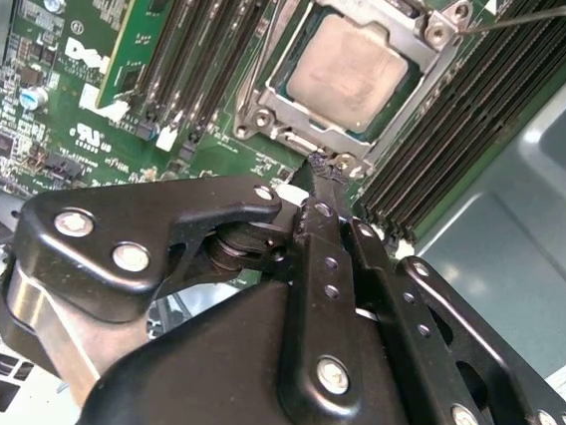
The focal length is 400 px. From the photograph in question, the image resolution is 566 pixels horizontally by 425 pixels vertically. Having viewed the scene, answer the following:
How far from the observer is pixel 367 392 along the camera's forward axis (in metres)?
0.07

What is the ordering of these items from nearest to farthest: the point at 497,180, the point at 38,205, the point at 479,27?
the point at 38,205 → the point at 479,27 → the point at 497,180

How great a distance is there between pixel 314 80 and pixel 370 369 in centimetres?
12.9

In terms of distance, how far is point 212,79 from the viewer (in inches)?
6.99

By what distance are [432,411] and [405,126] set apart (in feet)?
0.49

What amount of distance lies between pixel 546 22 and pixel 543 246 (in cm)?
9.5

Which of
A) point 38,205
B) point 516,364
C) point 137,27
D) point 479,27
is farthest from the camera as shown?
point 479,27

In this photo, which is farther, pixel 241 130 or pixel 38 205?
pixel 241 130

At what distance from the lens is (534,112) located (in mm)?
185

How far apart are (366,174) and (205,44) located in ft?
0.32

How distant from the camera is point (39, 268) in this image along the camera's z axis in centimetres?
6.6

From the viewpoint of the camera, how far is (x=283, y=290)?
0.09 m

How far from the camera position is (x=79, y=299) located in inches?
2.60

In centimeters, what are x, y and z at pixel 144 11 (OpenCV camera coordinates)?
(-5.0, -7.3, 14.2)

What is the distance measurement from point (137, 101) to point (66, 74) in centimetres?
3.6

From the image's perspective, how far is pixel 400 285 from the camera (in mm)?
97

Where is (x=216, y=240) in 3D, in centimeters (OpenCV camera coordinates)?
(-1.8, 0.8, 10.8)

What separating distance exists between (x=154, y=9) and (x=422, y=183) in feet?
0.48

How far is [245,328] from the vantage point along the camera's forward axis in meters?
0.07

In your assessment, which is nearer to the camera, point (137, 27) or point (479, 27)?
point (137, 27)

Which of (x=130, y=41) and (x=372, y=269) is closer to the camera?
(x=372, y=269)

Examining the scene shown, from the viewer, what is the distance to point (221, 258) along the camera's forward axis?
0.11 m

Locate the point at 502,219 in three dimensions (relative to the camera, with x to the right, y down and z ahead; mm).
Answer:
(102, 4, 181)
